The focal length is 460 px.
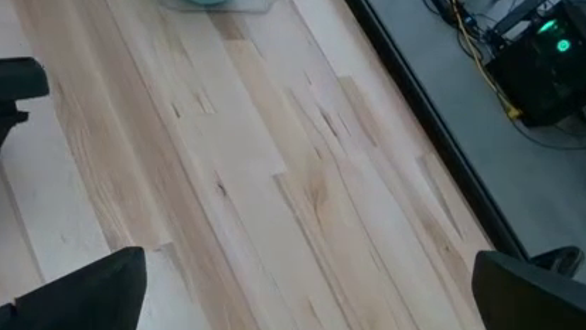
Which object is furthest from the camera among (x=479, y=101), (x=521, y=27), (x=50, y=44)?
(x=521, y=27)

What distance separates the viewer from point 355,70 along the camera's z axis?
56.4 centimetres

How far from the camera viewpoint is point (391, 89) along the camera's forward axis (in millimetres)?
584

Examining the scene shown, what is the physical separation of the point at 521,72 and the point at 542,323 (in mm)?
3039

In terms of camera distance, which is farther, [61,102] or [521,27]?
[521,27]

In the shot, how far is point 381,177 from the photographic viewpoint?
490 mm

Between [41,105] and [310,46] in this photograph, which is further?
[310,46]

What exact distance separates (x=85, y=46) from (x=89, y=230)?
16.1cm

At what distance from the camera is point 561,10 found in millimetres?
2657

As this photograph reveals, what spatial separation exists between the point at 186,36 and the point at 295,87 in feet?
0.399

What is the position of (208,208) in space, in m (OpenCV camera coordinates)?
(-0.066, 0.035, 0.357)

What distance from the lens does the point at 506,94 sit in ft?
9.376

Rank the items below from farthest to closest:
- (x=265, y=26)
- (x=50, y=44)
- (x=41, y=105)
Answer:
(x=265, y=26)
(x=50, y=44)
(x=41, y=105)

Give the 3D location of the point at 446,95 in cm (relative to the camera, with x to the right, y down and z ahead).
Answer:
(80.9, -36.3, 250.3)

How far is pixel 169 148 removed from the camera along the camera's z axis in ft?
1.199

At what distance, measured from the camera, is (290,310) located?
35.2 centimetres

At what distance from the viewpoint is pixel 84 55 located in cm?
36.5

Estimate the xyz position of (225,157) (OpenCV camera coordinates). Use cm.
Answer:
(-5.8, -0.6, 39.1)

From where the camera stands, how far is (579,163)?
294.4cm

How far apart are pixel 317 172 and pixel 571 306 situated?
366mm

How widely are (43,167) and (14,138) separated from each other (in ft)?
0.091

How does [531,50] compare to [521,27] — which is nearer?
[531,50]

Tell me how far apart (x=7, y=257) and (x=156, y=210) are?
0.332 feet
